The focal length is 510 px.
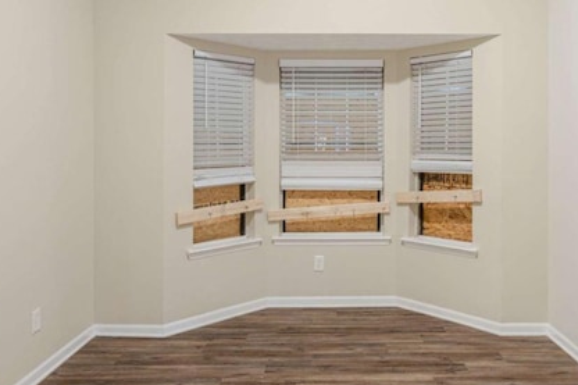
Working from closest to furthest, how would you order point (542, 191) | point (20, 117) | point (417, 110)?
point (20, 117) < point (542, 191) < point (417, 110)

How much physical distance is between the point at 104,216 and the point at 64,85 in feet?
3.12

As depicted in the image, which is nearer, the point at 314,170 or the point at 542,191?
the point at 542,191

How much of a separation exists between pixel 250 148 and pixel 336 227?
1.01 metres

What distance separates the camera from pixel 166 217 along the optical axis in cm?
372

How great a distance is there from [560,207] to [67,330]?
3.31m

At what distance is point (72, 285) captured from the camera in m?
3.51

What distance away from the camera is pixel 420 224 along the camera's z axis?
428 cm

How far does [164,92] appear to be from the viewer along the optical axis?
3657mm

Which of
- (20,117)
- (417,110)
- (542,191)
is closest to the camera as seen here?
(20,117)

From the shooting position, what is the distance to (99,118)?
12.1 feet

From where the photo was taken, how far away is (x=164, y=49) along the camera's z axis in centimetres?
364

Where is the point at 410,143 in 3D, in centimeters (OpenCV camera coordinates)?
(102, -41, 420)

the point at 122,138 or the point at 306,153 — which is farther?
the point at 306,153

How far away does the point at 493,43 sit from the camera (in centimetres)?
350

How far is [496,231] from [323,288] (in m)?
1.50

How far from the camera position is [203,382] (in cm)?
298

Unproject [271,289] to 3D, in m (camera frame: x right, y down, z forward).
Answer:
(-0.13, 0.81, 4.36)

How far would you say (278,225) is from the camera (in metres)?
4.40

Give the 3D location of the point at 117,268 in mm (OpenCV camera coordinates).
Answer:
(-1195, 531, 3768)

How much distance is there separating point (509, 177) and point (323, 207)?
1531mm

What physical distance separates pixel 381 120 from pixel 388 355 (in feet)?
6.38

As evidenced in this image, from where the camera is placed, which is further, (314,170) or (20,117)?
(314,170)
